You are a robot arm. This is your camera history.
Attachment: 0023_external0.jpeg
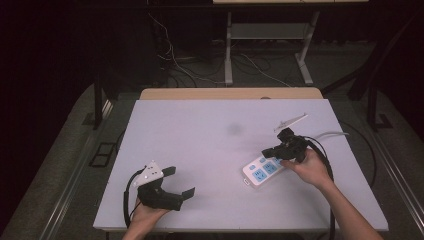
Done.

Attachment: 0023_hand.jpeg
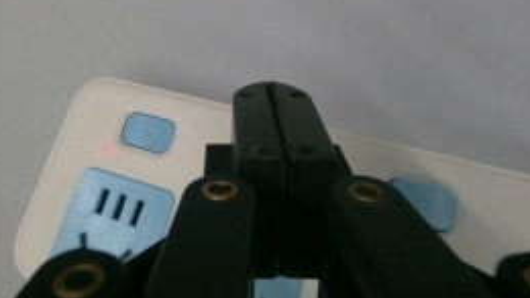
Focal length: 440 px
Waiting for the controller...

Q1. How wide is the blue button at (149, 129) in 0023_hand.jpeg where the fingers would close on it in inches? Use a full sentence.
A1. The real width of the blue button at (149, 129) in 0023_hand.jpeg is roughly 0.5 inches.

